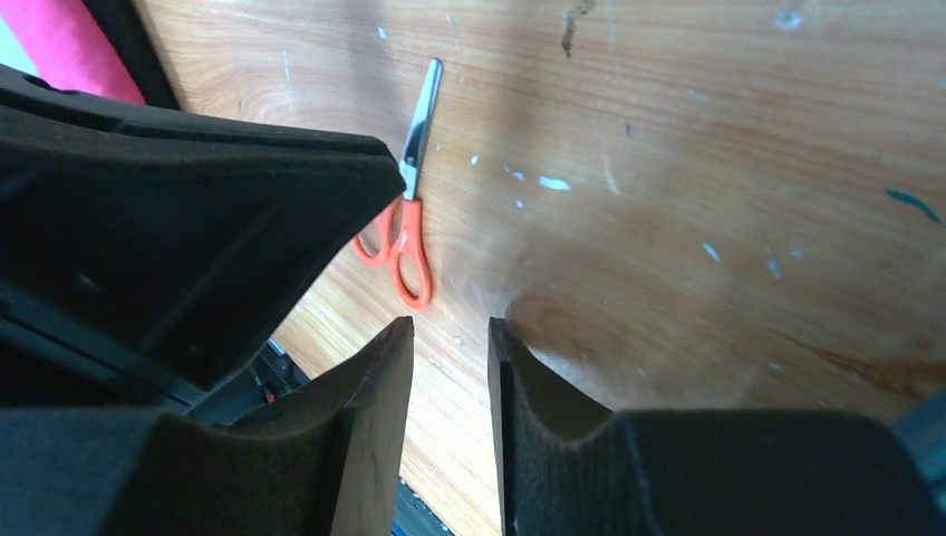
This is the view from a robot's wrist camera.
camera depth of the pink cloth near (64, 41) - 271 mm.
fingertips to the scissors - 36 mm.
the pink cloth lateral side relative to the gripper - Left.
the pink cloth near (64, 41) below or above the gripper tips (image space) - Above.
